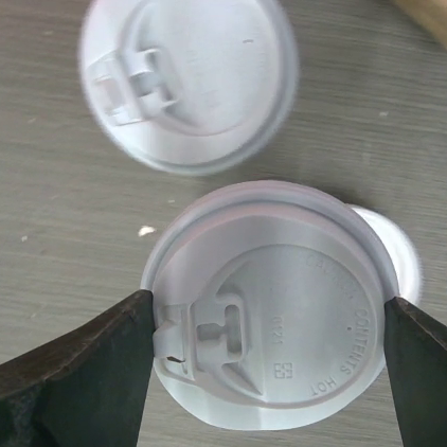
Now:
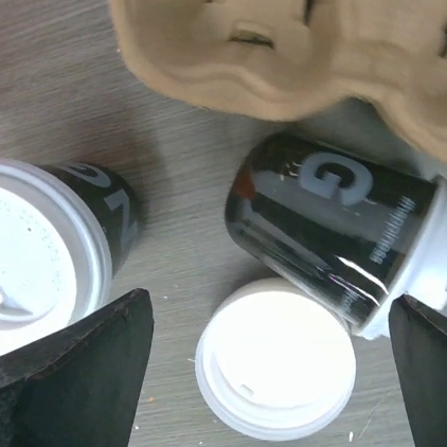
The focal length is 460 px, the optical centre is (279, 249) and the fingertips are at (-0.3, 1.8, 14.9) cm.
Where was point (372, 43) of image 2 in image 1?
out of view
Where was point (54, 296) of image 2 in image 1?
[237, 119]
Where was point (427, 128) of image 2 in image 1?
out of view
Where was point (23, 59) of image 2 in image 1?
out of view
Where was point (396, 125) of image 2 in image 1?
out of view
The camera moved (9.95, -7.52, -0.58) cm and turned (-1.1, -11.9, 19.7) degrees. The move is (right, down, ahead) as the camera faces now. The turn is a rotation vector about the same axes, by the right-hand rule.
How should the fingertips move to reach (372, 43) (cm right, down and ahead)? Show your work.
In image 1: out of view, so can't triangulate
Depth ≈ 17.4 cm
Right of the camera = (x − centre x) × depth ÷ focal length = (372 − 279) × 17.4 ÷ 460 = 3.5 cm
Down from the camera = (y − centre y) × depth ÷ focal length = (43 − 249) × 17.4 ÷ 460 = -7.8 cm
From the fingertips = (right, down, depth) − fingertips = (3.5, -7.8, 17.4) − (-0.3, 1.8, 14.9) = (3.8, -9.6, 2.5) cm
Between the fingers? no
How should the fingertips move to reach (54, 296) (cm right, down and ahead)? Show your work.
In image 1: (237, 119)
Lens distortion: small
Corrected for the turn = (237, 119) rotated by (1.1, 11.9, -19.7) degrees = (288, 116)
Parallax in x = 288 − 54 = 234 px
Pixels from centre = 288 − 279 = 9 px
Depth = (focal length × move right − pixels from centre × move ahead) ÷ parallax = (460 × 9.95 − 9 × (-0.58)) ÷ 234 = (4577 − (-5.22)) ÷ 234 = 4582.22 ÷ 234 = 19.6 cm
Right of the camera = (x − centre x) × depth ÷ focal length = (54 − 279) × 19.6 ÷ 460 = -9.6 cm
Down from the camera = (y − centre y) × depth ÷ focal length = (296 − 249) × 19.6 ÷ 460 = 2.0 cm
From the fingertips = (right, down, depth) − fingertips = (-9.6, 2.0, 19.6) − (-0.3, 1.8, 14.9) = (-9.3, 0.2, 4.7) cm
Between the fingers? no
